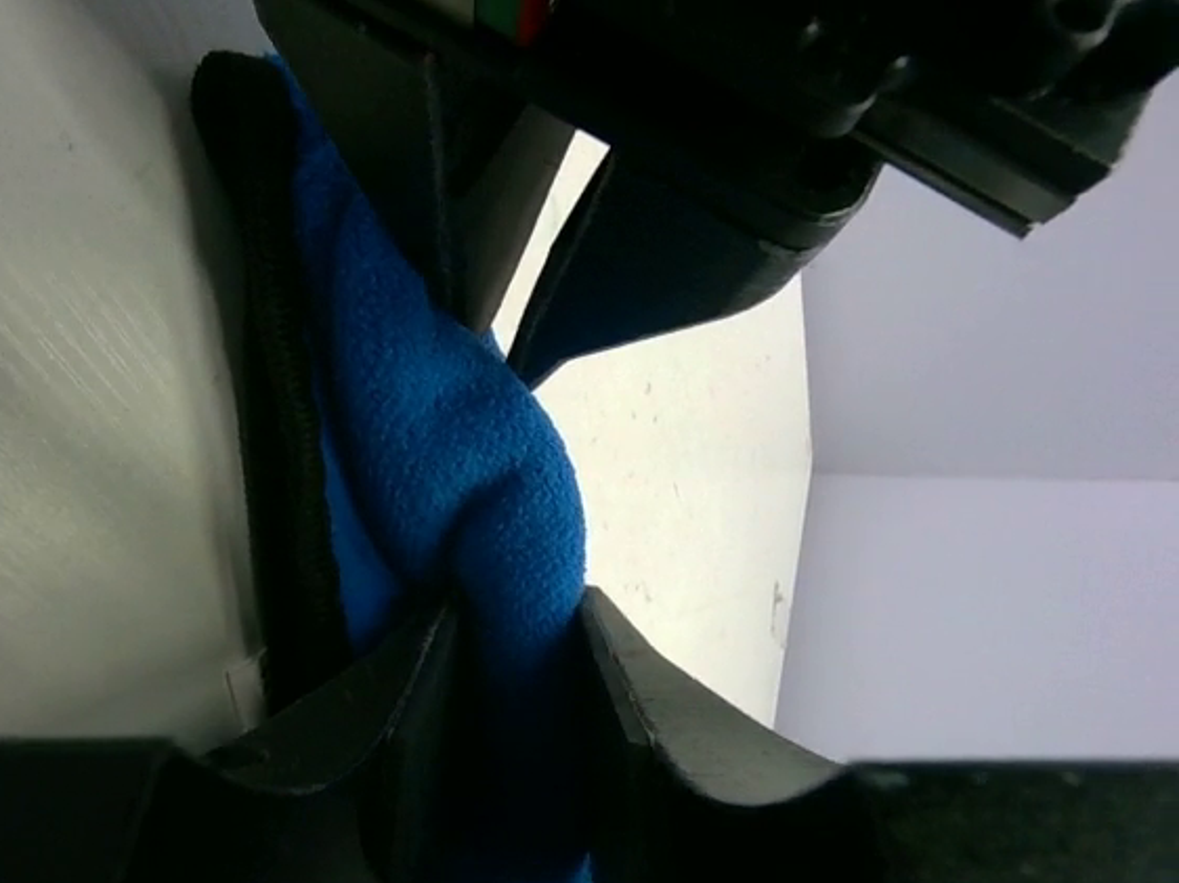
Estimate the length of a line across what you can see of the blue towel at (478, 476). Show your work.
Real size ≈ 3.9 cm
Edges: (327, 494), (569, 466)
Apparent size = √((569 - 327)² + (494 - 466)²) = 244 px
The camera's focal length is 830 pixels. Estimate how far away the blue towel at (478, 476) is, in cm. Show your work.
Depth = focal length × real size / apparent size = 830 × 3.9 / 244 = 13.3 cm
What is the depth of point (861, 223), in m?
0.693
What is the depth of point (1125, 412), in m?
0.741
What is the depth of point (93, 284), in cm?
10.5
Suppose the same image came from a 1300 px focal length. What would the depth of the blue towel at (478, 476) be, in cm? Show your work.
Depth = focal length × real size / apparent size = 1300 × 3.9 / 244 = 20.8 cm
